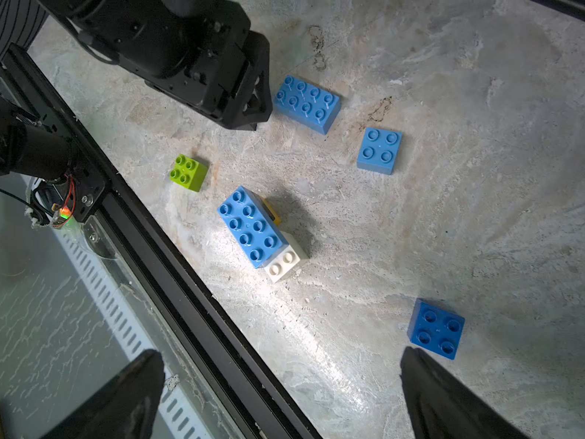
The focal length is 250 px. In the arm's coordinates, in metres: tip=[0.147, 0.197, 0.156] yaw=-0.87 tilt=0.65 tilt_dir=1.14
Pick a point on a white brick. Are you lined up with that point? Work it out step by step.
White brick: pixel (285, 262)
Going straight down, the gripper lands at: (327, 295)
Error right in the image: about -0.032 m
Error up in the image: about 0.031 m
Image right, in the arm's axes = (cos(yaw), sin(yaw)) = (cos(-0.87), sin(-0.87)) = (0.645, -0.764)
Image up, in the arm's axes = (-sin(yaw), cos(yaw)) = (0.764, 0.645)
Move = error right * image right + error up * image up = -0.032 * (0.645, -0.764) + 0.031 * (0.764, 0.645) = (0.003, 0.044) m
Goal = tip + move = (0.147, 0.197) + (0.003, 0.044) = (0.150, 0.241) m
Distance to move = sqrt(0.003^2 + 0.044^2) = 0.044 m
Lined up (within 0.02 m)? 0.044 >= 0.02, so no
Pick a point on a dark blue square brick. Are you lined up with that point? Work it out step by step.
Dark blue square brick: pixel (437, 328)
Going straight down, the gripper lands at: (327, 295)
Error right in the image: about 0.086 m
Error up in the image: about -0.015 m
Image right, in the arm's axes = (cos(yaw), sin(yaw)) = (cos(-0.87), sin(-0.87)) = (0.645, -0.764)
Image up, in the arm's axes = (-sin(yaw), cos(yaw)) = (0.764, 0.645)
Move = error right * image right + error up * image up = 0.086 * (0.645, -0.764) + (-0.015) * (0.764, 0.645) = (0.044, -0.075) m
Goal = tip + move = (0.147, 0.197) + (0.044, -0.075) = (0.191, 0.122) m
Distance to move = sqrt(0.044^2 + (-0.075)^2) = 0.087 m
Lined up (within 0.02 m)? 0.087 >= 0.02, so no
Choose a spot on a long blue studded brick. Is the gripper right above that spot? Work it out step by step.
Long blue studded brick: pixel (250, 225)
Going straight down, the gripper lands at: (327, 295)
Error right in the image: about -0.058 m
Error up in the image: about 0.060 m
Image right, in the arm's axes = (cos(yaw), sin(yaw)) = (cos(-0.87), sin(-0.87)) = (0.645, -0.764)
Image up, in the arm's axes = (-sin(yaw), cos(yaw)) = (0.764, 0.645)
Move = error right * image right + error up * image up = -0.058 * (0.645, -0.764) + 0.060 * (0.764, 0.645) = (0.008, 0.083) m
Goal = tip + move = (0.147, 0.197) + (0.008, 0.083) = (0.155, 0.280) m
Distance to move = sqrt(0.008^2 + 0.083^2) = 0.083 m
Lined up (within 0.02 m)? 0.083 >= 0.02, so no
